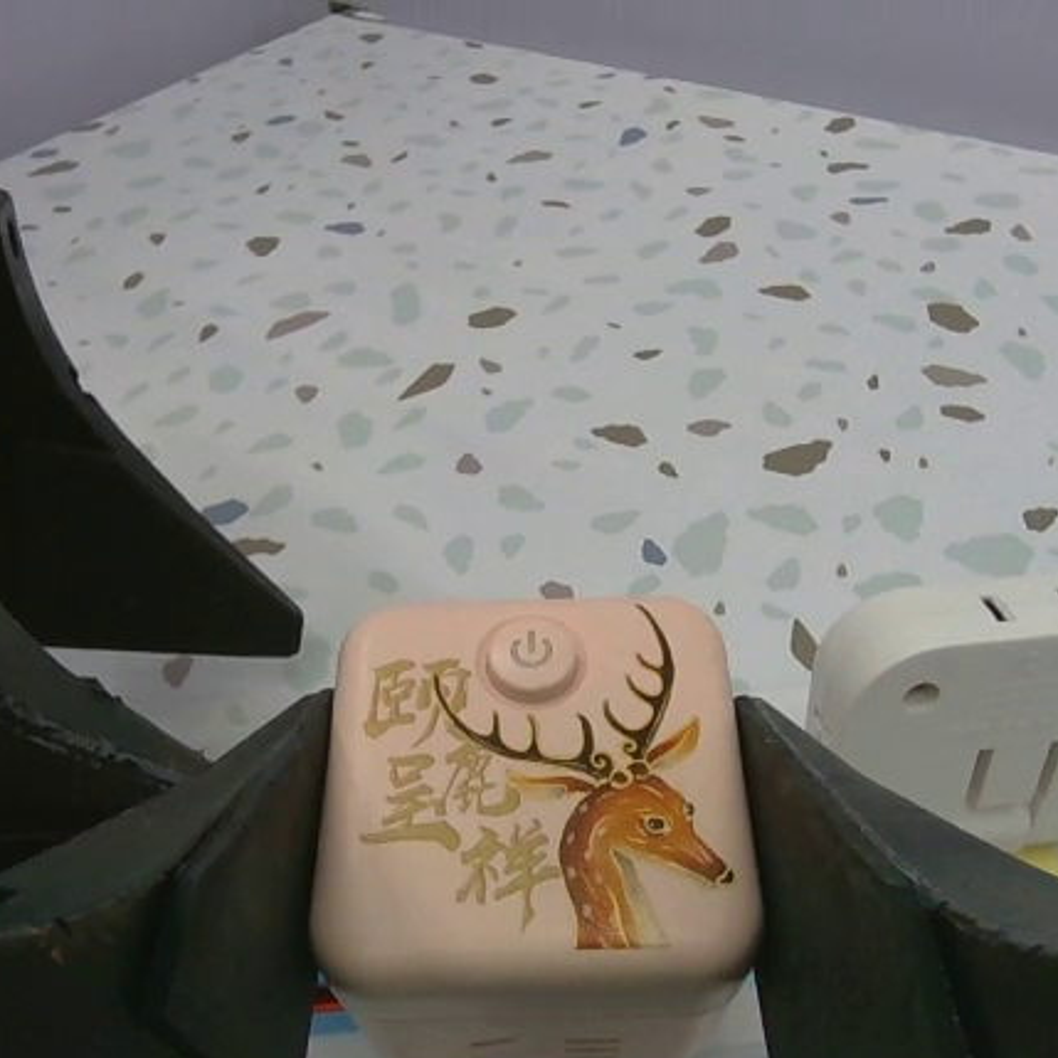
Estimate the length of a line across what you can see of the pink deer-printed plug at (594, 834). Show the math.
True size ≈ 5.5 cm
Opposite edges: (322, 839), (749, 832)
Apparent size = sqrt((749 - 322)^2 + (839 - 832)^2) = 427 px
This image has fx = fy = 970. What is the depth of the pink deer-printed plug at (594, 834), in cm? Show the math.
Depth = focal length * true size / apparent size = 970 * 5.5 / 427 = 12.5 cm
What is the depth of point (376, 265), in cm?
37.5
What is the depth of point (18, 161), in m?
0.459
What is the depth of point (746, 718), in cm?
13.7
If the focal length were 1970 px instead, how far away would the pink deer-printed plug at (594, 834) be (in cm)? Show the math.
Depth = focal length * true size / apparent size = 1970 * 5.5 / 427 = 25.4 cm
